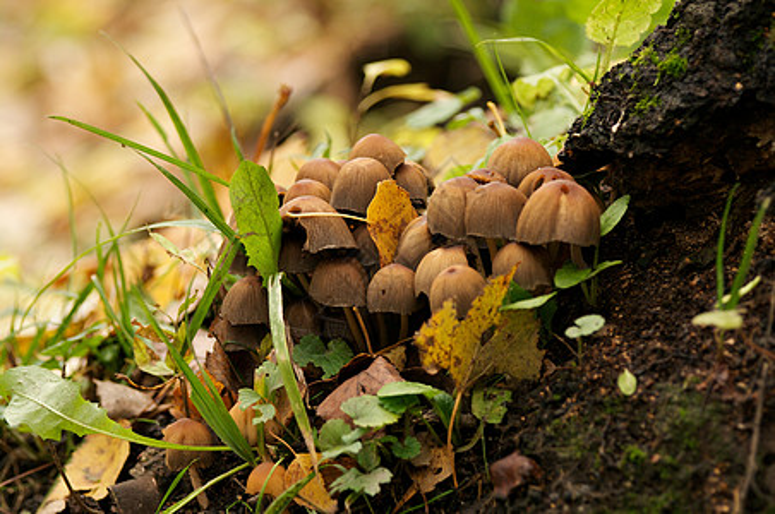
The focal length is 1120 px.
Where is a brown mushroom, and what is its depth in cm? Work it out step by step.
Pixel: (343, 292)
Endpoints: (330, 259), (369, 352)
Apparent size = sqrt((369 - 330)**2 + (352 - 259)**2) = 101 px
Real size ~ 3.5 cm
Distance from the camera = focal length * real size / apparent size = 1120 * 3.5 / 101 = 38.8 cm
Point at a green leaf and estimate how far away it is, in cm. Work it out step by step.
Pixel: (258, 216)
Endpoints: (247, 161), (268, 274)
Apparent size = sqrt((268 - 247)**2 + (274 - 161)**2) = 115 px
Real size ~ 4.0 cm
Distance from the camera = focal length * real size / apparent size = 1120 * 4.0 / 115 = 39.0 cm
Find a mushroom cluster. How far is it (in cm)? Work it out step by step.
Pixel: (426, 251)
Endpoints: (227, 295), (590, 196)
Apparent size = sqrt((590 - 227)**2 + (295 - 196)**2) = 376 px
Real size ~ 13.1 cm
Distance from the camera = focal length * real size / apparent size = 1120 * 13.1 / 376 = 39.0 cm
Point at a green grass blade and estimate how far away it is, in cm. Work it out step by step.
Pixel: (143, 149)
Endpoints: (50, 117), (227, 182)
Apparent size = sqrt((227 - 50)**2 + (182 - 117)**2) = 189 px
Real size ~ 6.7 cm
Distance from the camera = focal length * real size / apparent size = 1120 * 6.7 / 189 = 39.7 cm
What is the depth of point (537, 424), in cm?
35.8
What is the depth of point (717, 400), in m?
0.331
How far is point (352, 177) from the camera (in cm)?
40.2
